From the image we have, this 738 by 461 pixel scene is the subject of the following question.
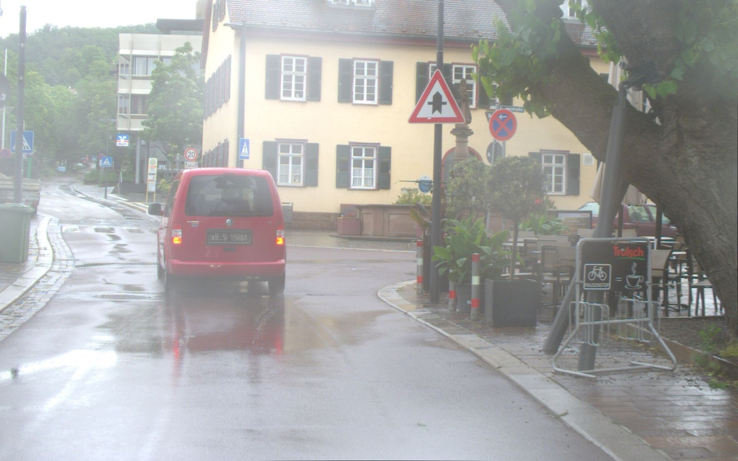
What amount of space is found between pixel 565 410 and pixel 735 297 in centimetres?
266

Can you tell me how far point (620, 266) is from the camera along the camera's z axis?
10992 mm

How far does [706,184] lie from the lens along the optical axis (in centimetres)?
1115

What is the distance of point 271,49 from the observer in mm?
46870

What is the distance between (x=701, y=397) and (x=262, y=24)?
124 ft

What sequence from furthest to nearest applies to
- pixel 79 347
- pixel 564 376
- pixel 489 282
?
pixel 489 282 > pixel 79 347 > pixel 564 376

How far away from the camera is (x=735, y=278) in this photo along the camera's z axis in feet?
37.0

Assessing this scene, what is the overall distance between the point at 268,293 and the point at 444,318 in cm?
407

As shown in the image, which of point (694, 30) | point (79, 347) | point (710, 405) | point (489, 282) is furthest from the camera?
point (489, 282)

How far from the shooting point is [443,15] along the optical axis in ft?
160

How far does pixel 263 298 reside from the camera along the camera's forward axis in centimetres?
1833

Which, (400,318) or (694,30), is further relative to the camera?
(400,318)

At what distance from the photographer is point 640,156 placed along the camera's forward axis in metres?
11.4

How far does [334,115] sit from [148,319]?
29921mm

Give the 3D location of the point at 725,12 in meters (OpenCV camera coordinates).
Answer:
(2.84, -1.68, 10.43)

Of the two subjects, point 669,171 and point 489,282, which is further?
point 489,282

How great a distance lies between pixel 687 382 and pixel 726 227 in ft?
4.71

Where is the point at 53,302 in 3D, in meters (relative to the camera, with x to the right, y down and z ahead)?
(-4.10, 1.00, 17.23)

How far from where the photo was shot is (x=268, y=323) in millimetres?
18420

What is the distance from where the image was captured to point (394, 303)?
18.2 m

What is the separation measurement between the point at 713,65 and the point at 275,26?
37.0m

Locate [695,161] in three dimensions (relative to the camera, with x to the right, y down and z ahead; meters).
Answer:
(2.77, -0.54, 11.09)

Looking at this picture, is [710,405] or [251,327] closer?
[710,405]
